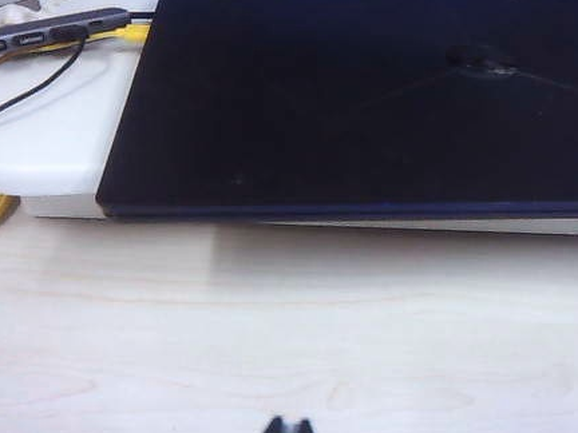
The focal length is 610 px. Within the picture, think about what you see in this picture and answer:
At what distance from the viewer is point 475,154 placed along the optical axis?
262 millimetres

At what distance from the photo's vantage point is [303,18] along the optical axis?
0.366 m

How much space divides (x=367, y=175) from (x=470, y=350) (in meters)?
0.089

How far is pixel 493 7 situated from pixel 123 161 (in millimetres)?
272

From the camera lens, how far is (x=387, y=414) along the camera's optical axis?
9.42 inches

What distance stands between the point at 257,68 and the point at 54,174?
11.0 centimetres

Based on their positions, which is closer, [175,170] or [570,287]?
[175,170]

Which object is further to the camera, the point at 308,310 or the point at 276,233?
the point at 276,233

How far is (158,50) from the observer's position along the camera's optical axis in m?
0.328

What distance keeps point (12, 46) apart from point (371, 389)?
27.6 cm

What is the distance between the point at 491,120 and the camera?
282 millimetres

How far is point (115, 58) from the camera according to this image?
372mm

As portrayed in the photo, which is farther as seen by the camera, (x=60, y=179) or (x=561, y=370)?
(x=60, y=179)

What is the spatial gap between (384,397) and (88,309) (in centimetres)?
13.5

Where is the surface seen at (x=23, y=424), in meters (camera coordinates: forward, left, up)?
(0.241, 0.097, -0.077)

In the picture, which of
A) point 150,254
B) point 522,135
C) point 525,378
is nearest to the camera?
point 525,378

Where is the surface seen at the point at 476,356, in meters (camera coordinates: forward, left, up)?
(0.259, -0.081, -0.060)

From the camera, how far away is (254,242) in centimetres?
31.2

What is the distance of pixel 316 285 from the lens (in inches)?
11.43

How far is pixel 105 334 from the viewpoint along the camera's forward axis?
272 mm

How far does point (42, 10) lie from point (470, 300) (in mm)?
382

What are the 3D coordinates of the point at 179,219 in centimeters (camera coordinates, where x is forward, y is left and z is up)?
(24.0, 4.2, -0.1)

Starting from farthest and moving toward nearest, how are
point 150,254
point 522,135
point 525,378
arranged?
1. point 150,254
2. point 522,135
3. point 525,378
